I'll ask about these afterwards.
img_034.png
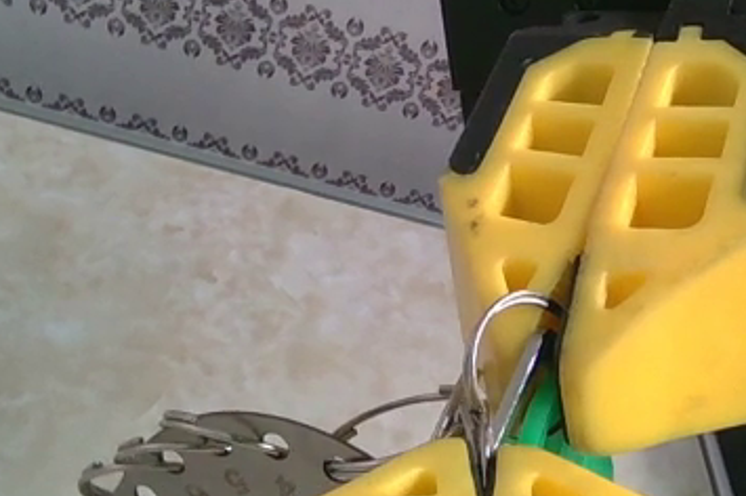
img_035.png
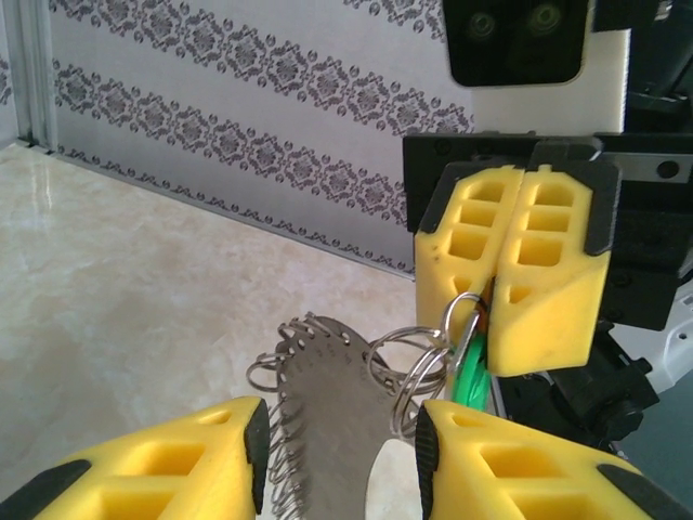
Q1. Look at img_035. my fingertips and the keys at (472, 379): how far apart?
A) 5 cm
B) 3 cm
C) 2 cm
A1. B

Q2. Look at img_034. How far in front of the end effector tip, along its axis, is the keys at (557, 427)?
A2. 1 cm.

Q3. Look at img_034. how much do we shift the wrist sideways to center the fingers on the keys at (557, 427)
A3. Right 1 cm.

